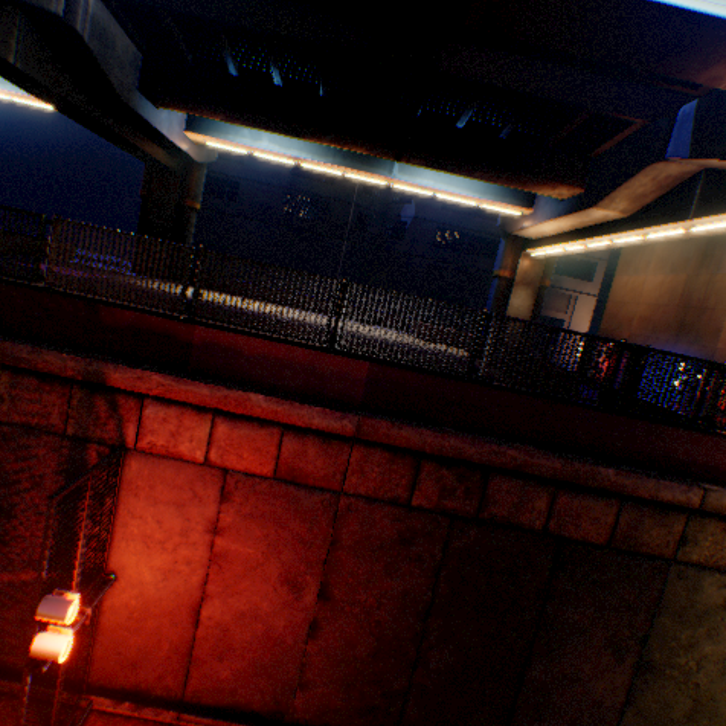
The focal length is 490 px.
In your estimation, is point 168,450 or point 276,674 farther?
point 276,674

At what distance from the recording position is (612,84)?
50.5 feet

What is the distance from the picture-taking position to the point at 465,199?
82.0ft

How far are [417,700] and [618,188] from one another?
16232 millimetres

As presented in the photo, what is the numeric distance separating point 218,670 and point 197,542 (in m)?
2.51

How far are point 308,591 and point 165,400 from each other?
425cm

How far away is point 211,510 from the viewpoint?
8.57 metres

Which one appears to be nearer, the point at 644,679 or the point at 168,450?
the point at 168,450

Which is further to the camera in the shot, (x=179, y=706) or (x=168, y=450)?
(x=179, y=706)

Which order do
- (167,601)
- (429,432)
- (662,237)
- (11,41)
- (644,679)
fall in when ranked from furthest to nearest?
1. (662,237)
2. (11,41)
3. (644,679)
4. (167,601)
5. (429,432)

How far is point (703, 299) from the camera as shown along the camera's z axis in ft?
68.8

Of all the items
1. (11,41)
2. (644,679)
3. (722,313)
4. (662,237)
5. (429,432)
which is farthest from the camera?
(722,313)

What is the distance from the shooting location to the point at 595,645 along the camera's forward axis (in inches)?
364

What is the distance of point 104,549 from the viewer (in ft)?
27.5

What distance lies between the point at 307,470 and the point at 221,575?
8.30ft

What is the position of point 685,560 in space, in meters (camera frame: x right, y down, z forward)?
(5.72, 3.50, 8.97)

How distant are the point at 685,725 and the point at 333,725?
661cm

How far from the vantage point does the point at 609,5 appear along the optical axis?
8229mm

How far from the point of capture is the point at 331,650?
29.7 ft

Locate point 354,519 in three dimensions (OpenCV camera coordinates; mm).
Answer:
(-168, 2736, 8661)

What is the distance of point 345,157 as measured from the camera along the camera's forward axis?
23.9 metres

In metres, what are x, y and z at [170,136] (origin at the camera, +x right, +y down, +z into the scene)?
(-8.88, -10.39, 21.80)

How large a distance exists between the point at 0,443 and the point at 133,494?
94.8 inches
